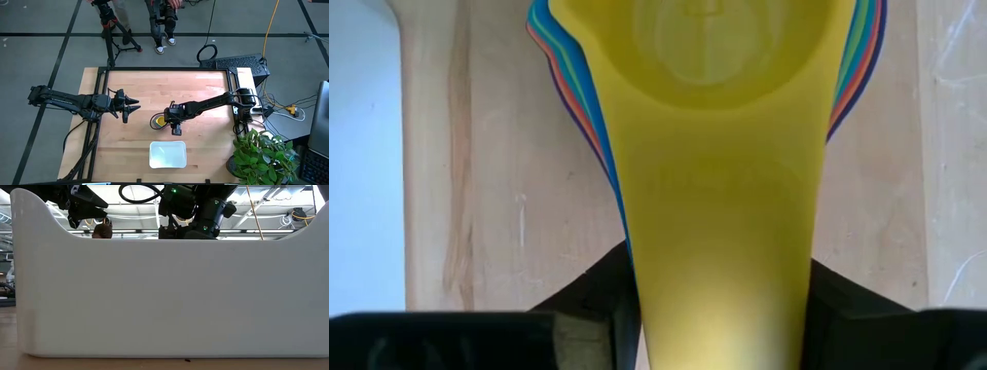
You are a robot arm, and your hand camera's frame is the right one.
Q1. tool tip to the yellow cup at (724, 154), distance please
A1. I estimate 0.052 meters.

